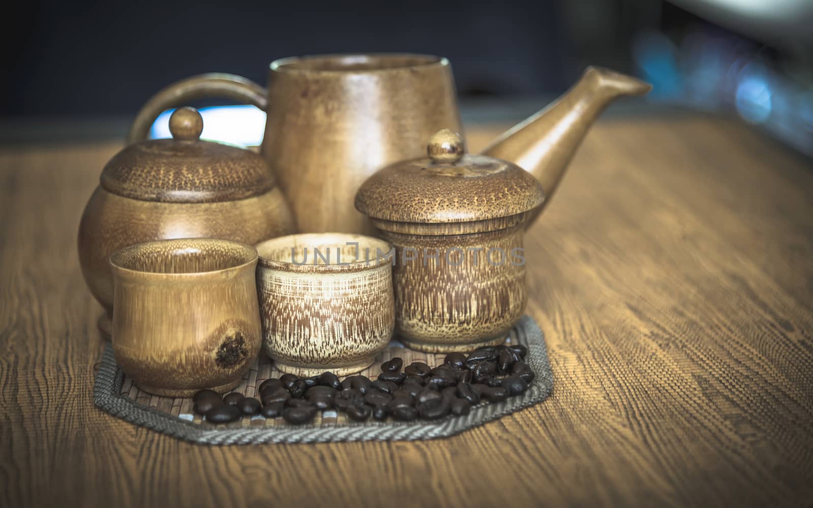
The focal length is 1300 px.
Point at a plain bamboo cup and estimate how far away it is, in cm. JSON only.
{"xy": [185, 315], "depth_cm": 43.7}
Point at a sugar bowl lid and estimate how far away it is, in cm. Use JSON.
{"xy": [448, 187], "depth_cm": 47.2}
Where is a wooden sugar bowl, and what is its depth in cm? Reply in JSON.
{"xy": [177, 200], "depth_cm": 48.0}
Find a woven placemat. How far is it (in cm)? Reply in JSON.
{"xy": [324, 422], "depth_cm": 44.0}
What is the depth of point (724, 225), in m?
0.67
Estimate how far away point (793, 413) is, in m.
0.44
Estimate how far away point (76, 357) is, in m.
0.50
